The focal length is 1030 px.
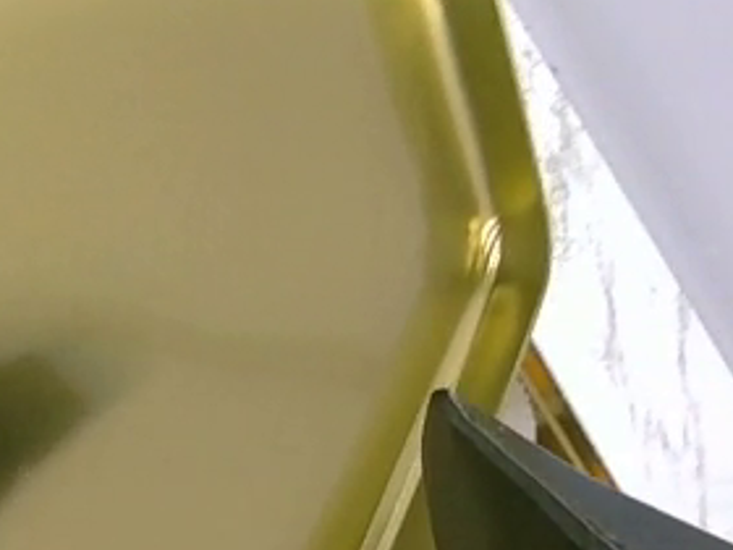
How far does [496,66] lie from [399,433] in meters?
0.08

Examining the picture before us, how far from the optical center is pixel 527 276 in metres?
0.26

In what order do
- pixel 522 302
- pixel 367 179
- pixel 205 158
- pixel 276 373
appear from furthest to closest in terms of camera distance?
pixel 522 302
pixel 367 179
pixel 276 373
pixel 205 158

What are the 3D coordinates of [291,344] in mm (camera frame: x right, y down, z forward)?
(-13, 12, 178)

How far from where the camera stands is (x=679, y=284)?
0.70 m

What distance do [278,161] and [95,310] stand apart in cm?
5.6

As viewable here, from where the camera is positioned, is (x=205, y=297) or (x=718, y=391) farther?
(x=718, y=391)

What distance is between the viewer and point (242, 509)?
0.16 m

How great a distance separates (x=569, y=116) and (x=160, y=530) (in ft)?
1.69

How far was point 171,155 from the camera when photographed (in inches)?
5.64

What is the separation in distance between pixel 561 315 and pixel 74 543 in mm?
459

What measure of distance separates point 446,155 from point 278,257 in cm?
8.0

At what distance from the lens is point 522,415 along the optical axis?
17.05 inches

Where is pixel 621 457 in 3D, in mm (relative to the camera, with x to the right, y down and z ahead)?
(136, 99, 585)

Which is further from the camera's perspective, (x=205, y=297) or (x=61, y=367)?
(x=205, y=297)

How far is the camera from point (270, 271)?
171mm

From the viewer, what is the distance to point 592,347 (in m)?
0.58

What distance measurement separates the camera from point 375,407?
0.21m

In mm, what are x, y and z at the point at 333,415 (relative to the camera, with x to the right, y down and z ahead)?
(-6, 26, 193)

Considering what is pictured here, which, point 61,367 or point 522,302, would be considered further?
point 522,302

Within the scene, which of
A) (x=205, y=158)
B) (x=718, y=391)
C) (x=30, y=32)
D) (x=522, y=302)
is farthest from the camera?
(x=718, y=391)

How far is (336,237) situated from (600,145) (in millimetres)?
490

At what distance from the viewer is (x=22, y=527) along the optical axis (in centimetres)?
11.3
